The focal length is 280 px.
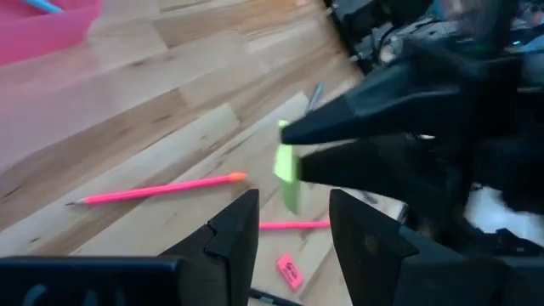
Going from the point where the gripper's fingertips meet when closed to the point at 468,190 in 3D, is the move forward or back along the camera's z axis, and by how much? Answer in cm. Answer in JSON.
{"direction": "forward", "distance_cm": 1.9}

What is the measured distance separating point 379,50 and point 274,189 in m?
0.397

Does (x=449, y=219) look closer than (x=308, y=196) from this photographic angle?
Yes

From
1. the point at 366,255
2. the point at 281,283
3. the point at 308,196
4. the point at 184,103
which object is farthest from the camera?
the point at 308,196

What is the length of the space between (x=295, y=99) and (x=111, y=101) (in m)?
0.265

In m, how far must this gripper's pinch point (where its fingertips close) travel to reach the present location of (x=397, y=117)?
0.061

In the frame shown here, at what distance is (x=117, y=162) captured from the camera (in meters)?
0.273

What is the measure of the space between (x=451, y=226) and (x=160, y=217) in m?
0.258

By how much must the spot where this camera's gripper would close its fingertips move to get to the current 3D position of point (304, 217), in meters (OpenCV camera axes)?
(0.035, 0.072, 0.296)

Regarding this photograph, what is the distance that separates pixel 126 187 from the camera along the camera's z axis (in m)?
0.273

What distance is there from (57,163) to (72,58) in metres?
0.107

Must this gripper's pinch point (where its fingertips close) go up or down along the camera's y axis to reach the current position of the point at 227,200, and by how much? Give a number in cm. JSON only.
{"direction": "down", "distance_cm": 3.6}

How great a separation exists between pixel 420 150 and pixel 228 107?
265 millimetres

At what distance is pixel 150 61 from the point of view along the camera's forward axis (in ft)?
1.038

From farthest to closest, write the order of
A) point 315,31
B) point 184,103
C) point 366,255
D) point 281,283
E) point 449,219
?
point 315,31 > point 281,283 > point 184,103 > point 449,219 > point 366,255

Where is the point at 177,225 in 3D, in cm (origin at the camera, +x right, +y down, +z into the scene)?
(-10.4, 7.5, 29.4)

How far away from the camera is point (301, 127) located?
5.32 inches

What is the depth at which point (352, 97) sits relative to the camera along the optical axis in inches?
5.31

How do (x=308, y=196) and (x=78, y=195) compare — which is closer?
(x=78, y=195)

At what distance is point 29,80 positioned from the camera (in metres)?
0.244

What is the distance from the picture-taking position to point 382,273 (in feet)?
0.222

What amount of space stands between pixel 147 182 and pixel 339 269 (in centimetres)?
30.9

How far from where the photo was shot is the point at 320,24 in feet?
1.783

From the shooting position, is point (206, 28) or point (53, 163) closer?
point (53, 163)

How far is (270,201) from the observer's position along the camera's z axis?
375 mm

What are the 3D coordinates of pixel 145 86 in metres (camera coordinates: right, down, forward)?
(-0.144, -0.077, 0.307)

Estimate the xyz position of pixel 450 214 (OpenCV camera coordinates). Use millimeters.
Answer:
(82, 28, 127)
